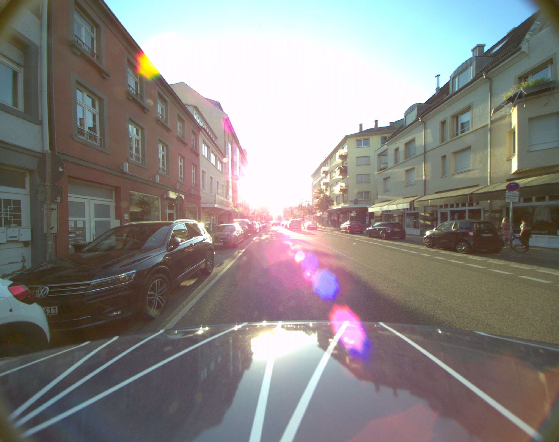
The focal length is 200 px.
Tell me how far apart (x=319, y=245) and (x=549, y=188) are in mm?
10336

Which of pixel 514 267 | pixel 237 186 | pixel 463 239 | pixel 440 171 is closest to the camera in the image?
pixel 514 267

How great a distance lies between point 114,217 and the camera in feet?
27.4

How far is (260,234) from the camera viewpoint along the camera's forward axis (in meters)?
22.8

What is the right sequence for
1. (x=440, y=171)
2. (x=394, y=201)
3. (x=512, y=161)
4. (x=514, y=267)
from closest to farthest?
(x=514, y=267)
(x=512, y=161)
(x=440, y=171)
(x=394, y=201)

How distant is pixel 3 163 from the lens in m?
4.80

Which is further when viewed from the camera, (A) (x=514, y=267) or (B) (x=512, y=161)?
(B) (x=512, y=161)

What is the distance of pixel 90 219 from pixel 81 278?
6516 mm

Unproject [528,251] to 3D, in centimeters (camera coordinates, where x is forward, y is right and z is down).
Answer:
(859, 1083, 124)

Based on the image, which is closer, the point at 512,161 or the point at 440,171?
the point at 512,161

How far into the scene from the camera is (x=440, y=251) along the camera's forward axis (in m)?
10.3

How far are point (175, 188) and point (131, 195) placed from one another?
3298 mm

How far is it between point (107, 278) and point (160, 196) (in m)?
10.1

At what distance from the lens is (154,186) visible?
35.1 ft

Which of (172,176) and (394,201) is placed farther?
(394,201)

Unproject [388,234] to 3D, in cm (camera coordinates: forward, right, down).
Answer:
(1531, 840, 87)

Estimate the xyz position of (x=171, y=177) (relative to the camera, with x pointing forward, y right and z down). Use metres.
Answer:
(12.68, -7.07, -2.92)

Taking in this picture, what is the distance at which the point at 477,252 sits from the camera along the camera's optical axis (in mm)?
8675

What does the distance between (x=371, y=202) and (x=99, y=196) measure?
1369 inches

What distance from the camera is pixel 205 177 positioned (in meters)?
19.2

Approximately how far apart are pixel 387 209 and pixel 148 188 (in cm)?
2113

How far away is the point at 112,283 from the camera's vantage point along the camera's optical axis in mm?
2614

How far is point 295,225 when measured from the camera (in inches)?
1122
